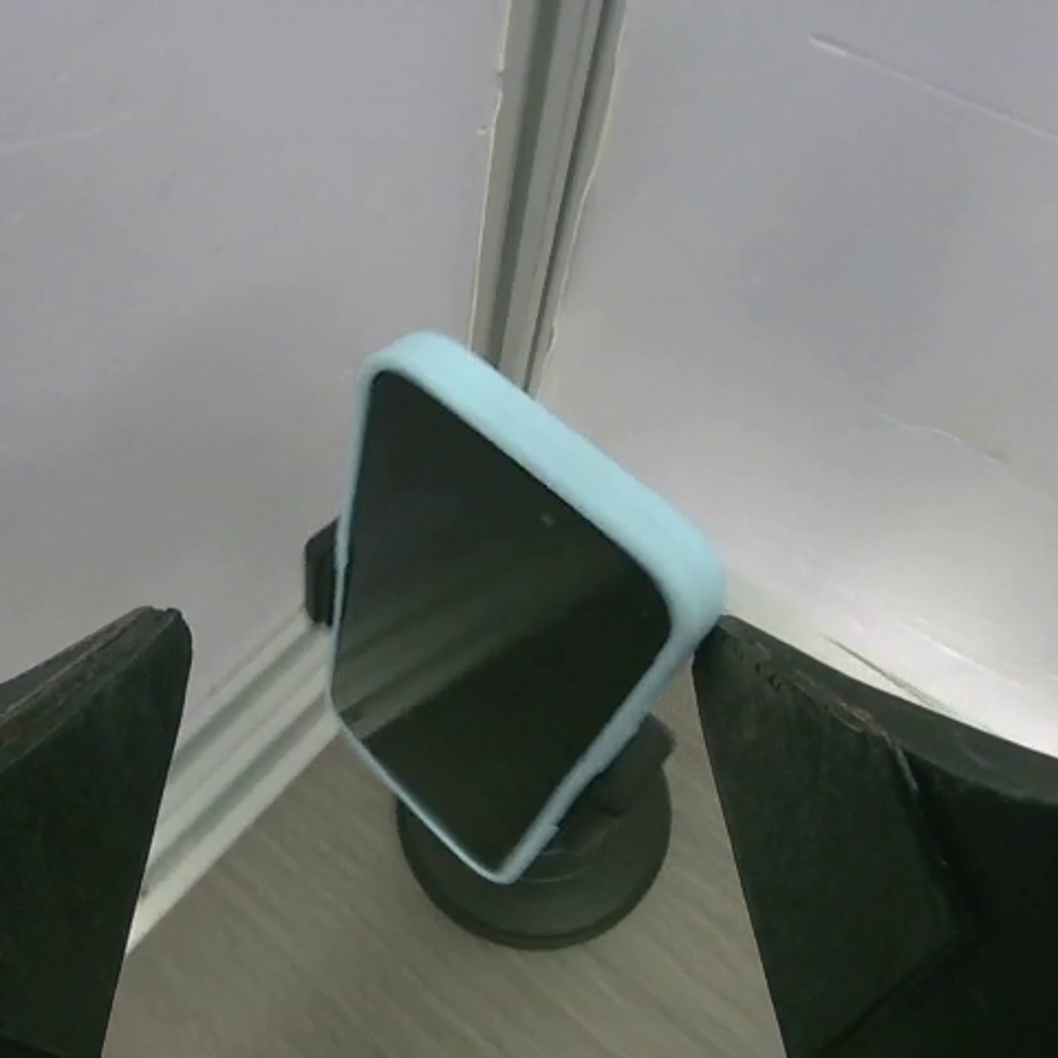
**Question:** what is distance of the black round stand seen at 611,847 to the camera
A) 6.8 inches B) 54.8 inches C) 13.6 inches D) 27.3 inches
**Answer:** C

